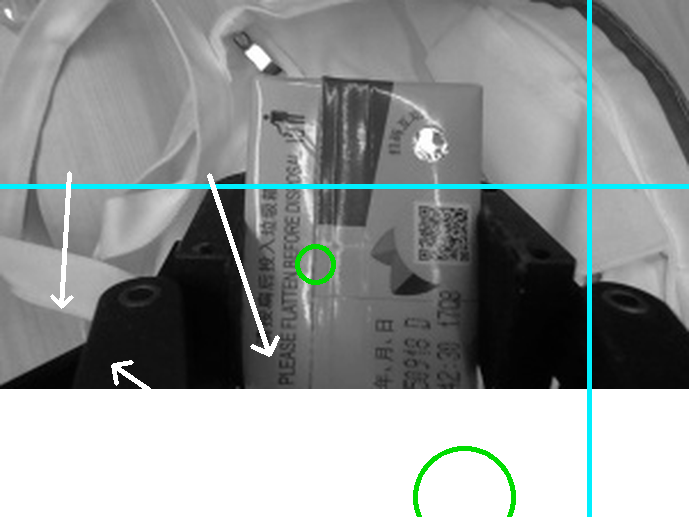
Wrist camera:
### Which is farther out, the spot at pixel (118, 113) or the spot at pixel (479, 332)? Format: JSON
{"estimate": "spot at pixel (118, 113)"}

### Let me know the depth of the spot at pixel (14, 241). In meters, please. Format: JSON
{"estimate_m": 0.202}

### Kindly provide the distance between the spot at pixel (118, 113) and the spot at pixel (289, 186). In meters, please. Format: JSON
{"estimate_m": 0.217}

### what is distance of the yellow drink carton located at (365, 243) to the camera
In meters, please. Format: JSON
{"estimate_m": 0.071}

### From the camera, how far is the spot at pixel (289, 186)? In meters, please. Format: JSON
{"estimate_m": 0.070}

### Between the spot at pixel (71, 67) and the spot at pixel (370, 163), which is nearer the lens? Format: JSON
{"estimate": "spot at pixel (370, 163)"}

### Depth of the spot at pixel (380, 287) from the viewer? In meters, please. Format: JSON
{"estimate_m": 0.071}

